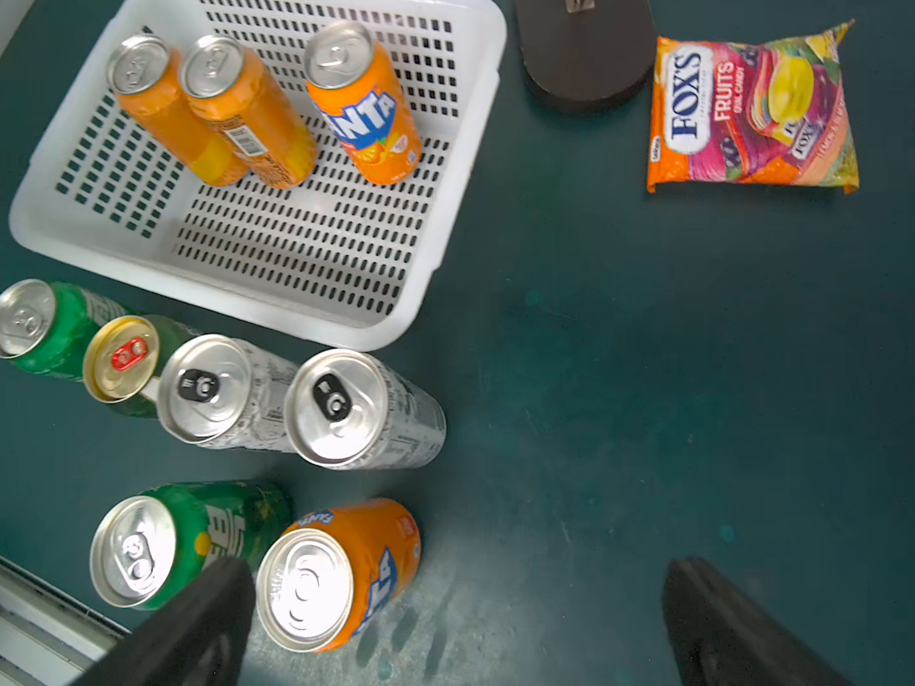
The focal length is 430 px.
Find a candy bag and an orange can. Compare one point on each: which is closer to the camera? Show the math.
Candy bag: pixel (750, 103), depth ≈ 34.9 cm
Orange can: pixel (340, 562), depth ≈ 22.4 cm
Comparison: 22.4 < 34.9
Answer: orange can
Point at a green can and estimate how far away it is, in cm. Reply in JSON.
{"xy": [182, 525], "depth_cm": 24.8}
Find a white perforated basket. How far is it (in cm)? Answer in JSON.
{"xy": [315, 261], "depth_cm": 40.9}
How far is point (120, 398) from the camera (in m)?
0.277
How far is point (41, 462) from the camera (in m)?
0.403
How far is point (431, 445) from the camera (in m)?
0.311
